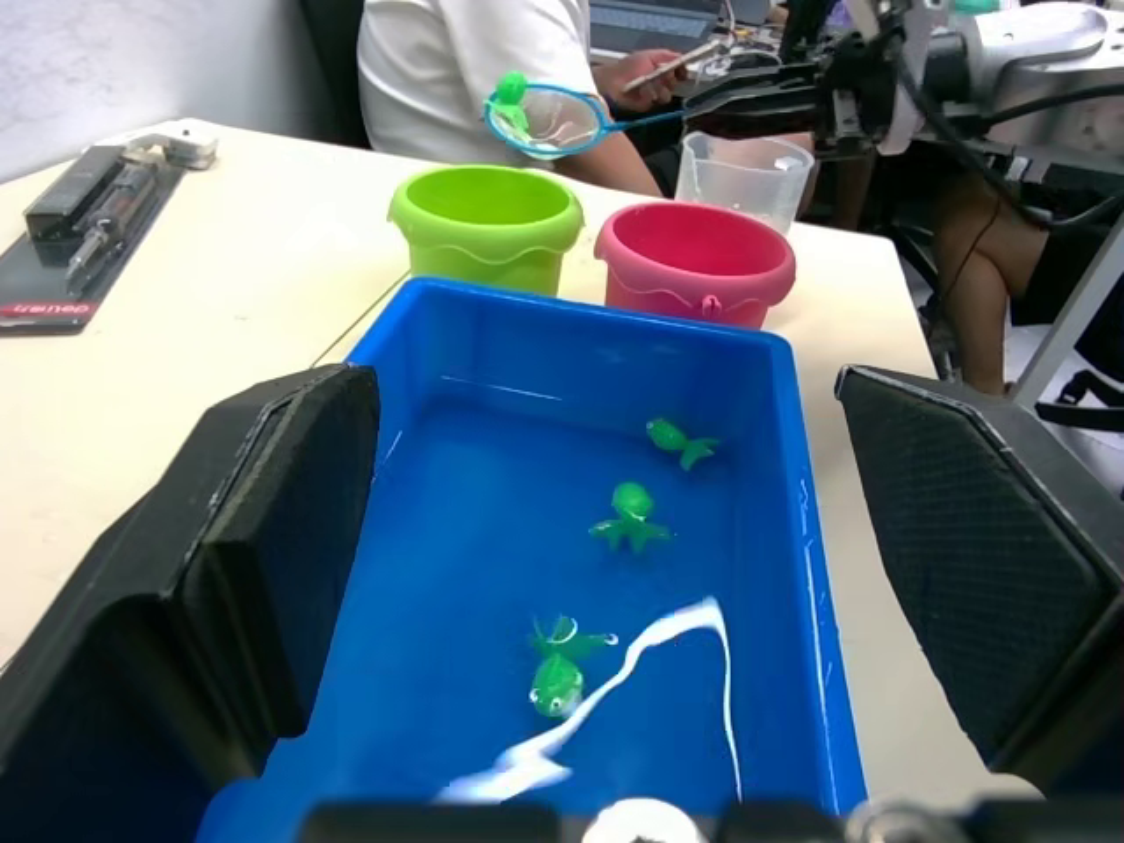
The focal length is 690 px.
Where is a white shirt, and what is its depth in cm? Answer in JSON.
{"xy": [434, 57], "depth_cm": 84.5}
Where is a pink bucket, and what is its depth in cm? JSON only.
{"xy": [734, 255], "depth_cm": 41.1}
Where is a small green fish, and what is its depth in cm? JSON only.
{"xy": [555, 689], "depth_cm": 23.5}
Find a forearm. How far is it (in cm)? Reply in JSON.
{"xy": [615, 165], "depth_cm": 79.6}
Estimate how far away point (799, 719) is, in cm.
18.7
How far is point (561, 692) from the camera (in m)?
0.23
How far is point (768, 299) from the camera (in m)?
0.36
